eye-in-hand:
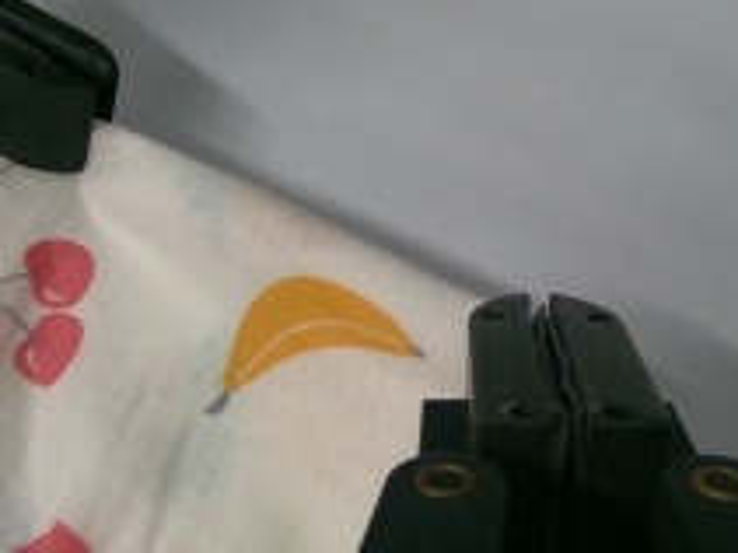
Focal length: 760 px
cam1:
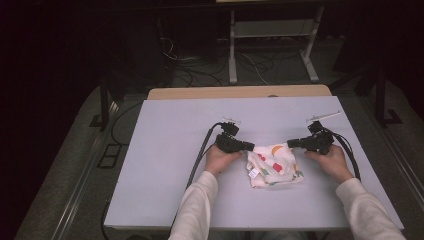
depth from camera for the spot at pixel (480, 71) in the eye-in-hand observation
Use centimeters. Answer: 16.5
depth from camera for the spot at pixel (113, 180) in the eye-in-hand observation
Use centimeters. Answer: 17.5
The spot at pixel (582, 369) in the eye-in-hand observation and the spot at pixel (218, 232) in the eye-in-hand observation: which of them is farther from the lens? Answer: spot at pixel (218, 232) in the eye-in-hand observation
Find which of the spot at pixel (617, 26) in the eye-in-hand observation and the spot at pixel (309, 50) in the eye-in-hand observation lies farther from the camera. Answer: spot at pixel (309, 50) in the eye-in-hand observation
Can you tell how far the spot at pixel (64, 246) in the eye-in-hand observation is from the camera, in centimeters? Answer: 17.8
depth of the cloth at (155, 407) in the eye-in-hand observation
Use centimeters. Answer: 15.3
